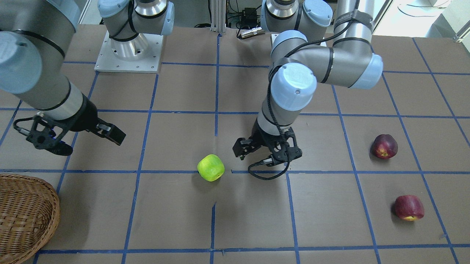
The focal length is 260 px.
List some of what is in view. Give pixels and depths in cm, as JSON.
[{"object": "silver metal cylinder", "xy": [254, 31], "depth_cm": 118.6}, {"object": "aluminium frame post", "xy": [217, 10], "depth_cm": 109.9}]
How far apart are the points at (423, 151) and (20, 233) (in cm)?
132.3
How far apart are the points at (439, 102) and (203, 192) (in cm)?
101.3
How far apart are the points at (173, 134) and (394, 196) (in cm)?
77.2
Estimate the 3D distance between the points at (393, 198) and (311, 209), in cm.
27.7
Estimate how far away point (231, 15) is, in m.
2.285
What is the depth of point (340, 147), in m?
0.921
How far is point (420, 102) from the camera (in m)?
1.041
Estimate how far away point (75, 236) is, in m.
0.736
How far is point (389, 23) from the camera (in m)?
2.477
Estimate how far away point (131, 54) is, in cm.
104.6
